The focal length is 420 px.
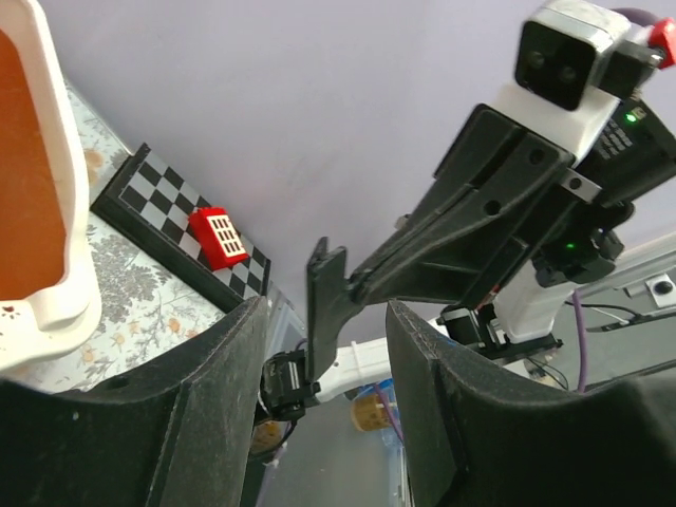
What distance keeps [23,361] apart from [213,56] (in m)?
0.511

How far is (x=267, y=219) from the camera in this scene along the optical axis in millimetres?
776

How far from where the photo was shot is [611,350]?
9.073 feet

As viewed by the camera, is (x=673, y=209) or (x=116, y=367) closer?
(x=116, y=367)

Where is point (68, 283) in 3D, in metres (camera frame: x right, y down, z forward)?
(-0.223, 0.022, 0.350)

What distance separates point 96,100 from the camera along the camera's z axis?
68.4 cm

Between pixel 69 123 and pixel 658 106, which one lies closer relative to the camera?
pixel 69 123

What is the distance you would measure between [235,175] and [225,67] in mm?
178

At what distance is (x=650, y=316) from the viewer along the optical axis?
59.3 centimetres

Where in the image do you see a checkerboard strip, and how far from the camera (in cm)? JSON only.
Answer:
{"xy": [180, 207], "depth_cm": 67.0}

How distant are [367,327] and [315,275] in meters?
0.768

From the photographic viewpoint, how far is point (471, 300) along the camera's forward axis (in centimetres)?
24.3

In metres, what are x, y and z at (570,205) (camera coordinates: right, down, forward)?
(0.128, -0.028, 0.218)

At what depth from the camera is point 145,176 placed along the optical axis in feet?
2.070

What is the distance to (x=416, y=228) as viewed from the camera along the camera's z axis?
20.8 centimetres

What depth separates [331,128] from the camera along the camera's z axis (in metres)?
0.675

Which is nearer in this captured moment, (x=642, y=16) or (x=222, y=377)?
(x=222, y=377)

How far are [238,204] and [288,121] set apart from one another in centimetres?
18.2
